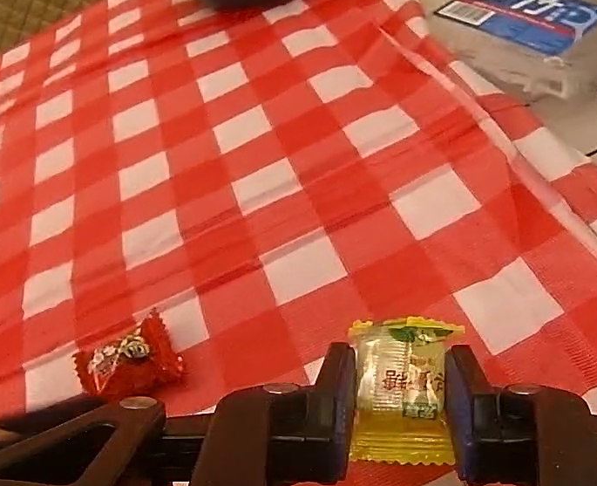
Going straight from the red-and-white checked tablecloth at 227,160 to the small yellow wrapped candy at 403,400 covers 8 inches.
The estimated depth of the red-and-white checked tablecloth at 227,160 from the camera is 12 inches.
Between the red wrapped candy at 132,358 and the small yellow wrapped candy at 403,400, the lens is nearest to the small yellow wrapped candy.
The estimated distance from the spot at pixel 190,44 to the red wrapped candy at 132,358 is 10 inches.
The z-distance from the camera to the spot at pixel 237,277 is 10 inches.
